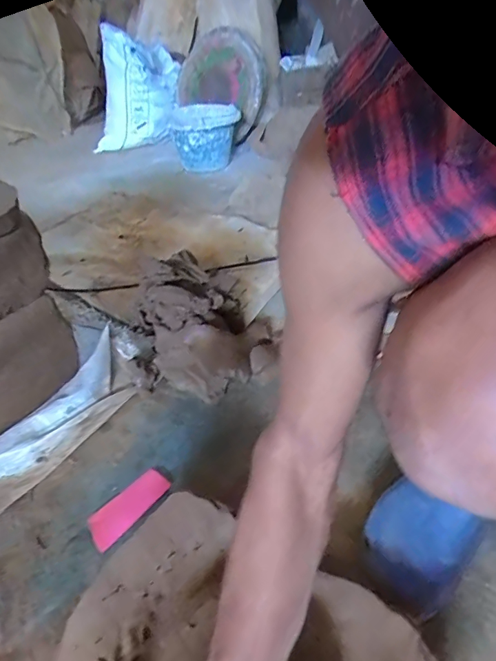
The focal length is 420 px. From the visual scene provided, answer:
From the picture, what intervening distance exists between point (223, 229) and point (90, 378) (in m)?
0.537

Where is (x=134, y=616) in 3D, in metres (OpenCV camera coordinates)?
(-0.108, 0.272, 0.403)

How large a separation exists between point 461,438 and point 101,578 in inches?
15.28

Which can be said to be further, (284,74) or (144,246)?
(284,74)

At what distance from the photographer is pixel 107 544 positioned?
0.522 m

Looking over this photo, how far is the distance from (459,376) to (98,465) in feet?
1.823

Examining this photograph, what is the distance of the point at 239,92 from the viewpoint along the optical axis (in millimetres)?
1378

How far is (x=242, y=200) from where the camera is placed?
44.96 inches

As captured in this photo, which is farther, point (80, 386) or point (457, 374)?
point (80, 386)

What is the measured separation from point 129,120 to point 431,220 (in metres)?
1.547

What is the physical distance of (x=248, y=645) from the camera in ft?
1.037

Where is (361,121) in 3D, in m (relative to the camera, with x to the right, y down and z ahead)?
(0.054, -0.100, 0.202)

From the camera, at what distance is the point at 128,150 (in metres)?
1.519

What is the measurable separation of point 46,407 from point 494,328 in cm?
65.7

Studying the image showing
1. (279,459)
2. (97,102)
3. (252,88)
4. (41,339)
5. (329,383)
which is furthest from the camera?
(97,102)

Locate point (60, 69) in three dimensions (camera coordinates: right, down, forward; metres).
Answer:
(-0.746, -1.036, 1.684)

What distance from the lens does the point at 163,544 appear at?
1.453 feet

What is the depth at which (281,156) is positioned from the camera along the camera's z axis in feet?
4.689

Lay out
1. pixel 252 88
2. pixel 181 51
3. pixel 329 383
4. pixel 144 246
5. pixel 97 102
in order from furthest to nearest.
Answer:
pixel 97 102, pixel 181 51, pixel 252 88, pixel 144 246, pixel 329 383

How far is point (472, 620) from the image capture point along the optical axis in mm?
444

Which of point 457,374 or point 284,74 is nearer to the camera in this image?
point 457,374

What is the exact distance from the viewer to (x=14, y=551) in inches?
20.52

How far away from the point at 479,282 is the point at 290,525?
10.40 inches
